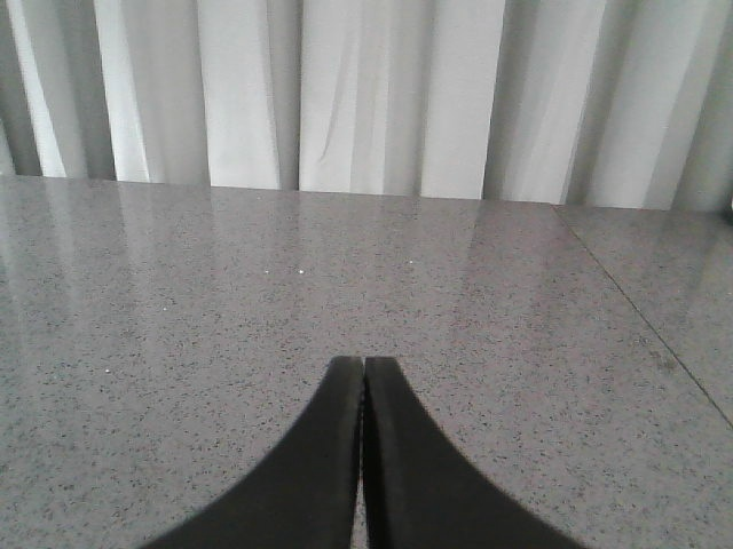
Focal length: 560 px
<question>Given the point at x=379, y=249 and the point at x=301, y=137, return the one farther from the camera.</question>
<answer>The point at x=301, y=137.</answer>
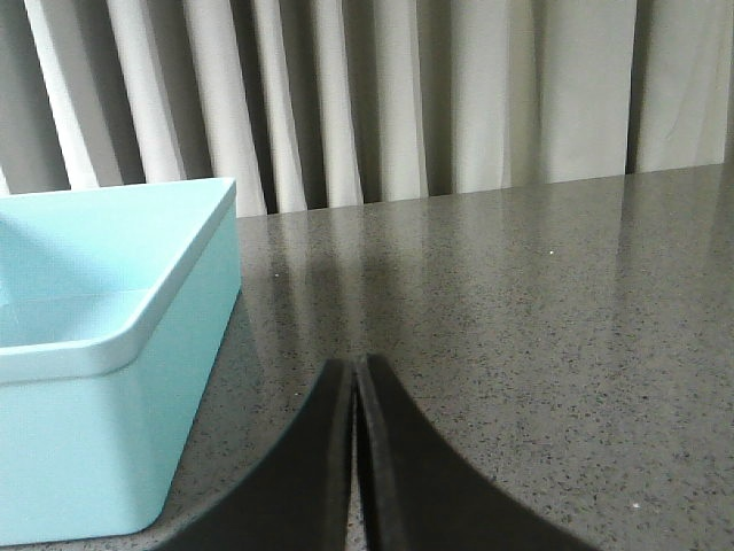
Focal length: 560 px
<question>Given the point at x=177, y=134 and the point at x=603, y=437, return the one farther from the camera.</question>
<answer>The point at x=177, y=134.</answer>
